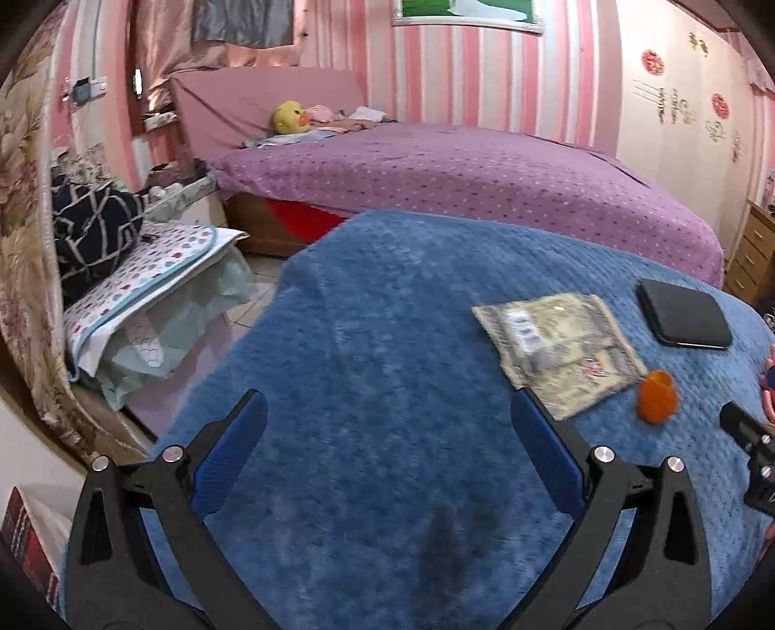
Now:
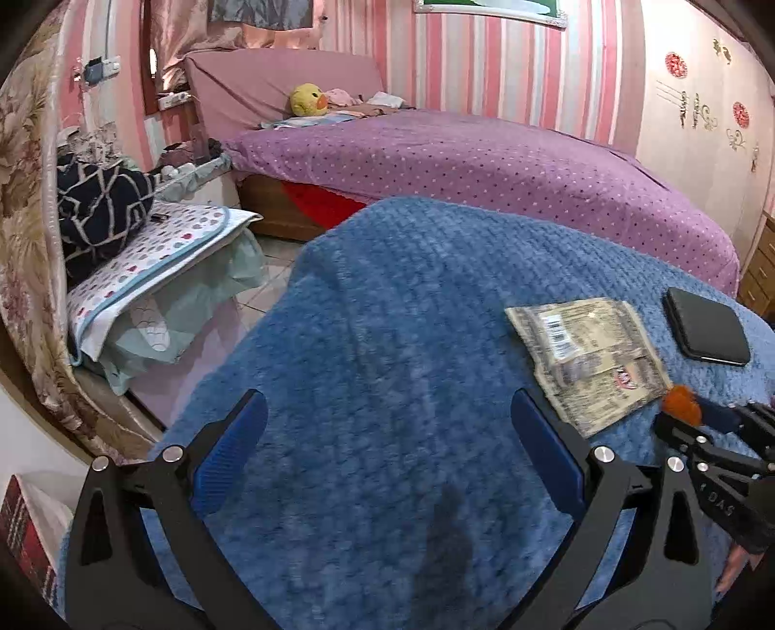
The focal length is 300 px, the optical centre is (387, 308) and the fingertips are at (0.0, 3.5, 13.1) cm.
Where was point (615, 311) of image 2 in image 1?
[584, 304]
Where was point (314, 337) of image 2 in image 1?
[296, 341]
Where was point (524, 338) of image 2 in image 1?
[490, 333]
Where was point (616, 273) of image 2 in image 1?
[587, 269]
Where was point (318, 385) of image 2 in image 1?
[300, 384]
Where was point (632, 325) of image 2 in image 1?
[602, 317]
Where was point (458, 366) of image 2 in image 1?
[428, 361]
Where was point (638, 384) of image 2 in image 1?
[610, 371]
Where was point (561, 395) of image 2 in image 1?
[529, 384]
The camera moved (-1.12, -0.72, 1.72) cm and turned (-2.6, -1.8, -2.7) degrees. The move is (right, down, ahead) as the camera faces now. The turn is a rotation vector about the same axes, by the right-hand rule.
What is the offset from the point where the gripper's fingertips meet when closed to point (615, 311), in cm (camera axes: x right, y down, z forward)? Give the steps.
Match in image 1: (584, 304)
Lens distortion: too large to triangulate
Depth ≈ 18.7 cm
Right of the camera ≈ 18.1 cm
Down from the camera ≈ 0.2 cm
Offset = (right, down, depth) − fingertips = (18.1, 0.2, 18.7) − (0.0, 3.5, 13.1) = (18.1, -3.3, 5.6) cm
Between the fingers? no
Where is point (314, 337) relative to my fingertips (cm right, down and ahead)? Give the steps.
Match in image 1: (296, 341)
Lens distortion: too large to triangulate
Depth ≈ 18.9 cm
Right of the camera = (x − centre x) × depth ÷ focal length = (314 − 387) × 18.9 ÷ 300 = -4.6 cm
Down from the camera = (y − centre y) × depth ÷ focal length = (337 − 308) × 18.9 ÷ 300 = 1.8 cm
Offset = (right, down, depth) − fingertips = (-4.6, 1.8, 18.9) − (0.0, 3.5, 13.1) = (-4.6, -1.7, 5.8) cm
Between the fingers? no
